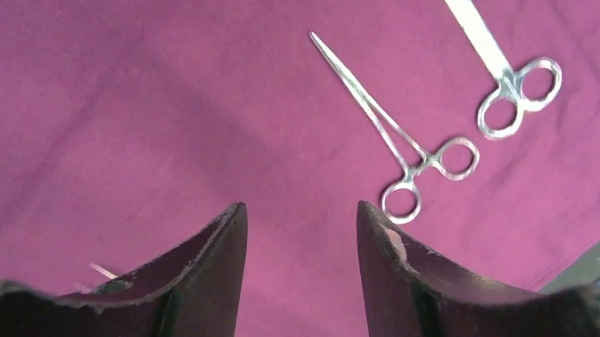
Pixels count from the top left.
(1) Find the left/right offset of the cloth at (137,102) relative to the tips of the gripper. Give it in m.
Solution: 0.08 metres to the left
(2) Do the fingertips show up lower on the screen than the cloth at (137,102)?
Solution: yes
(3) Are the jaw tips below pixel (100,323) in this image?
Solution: no
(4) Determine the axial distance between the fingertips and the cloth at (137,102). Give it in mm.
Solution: 62 millimetres
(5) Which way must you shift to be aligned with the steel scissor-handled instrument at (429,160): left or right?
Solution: right
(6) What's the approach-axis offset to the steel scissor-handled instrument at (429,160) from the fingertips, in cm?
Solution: 6 centimetres
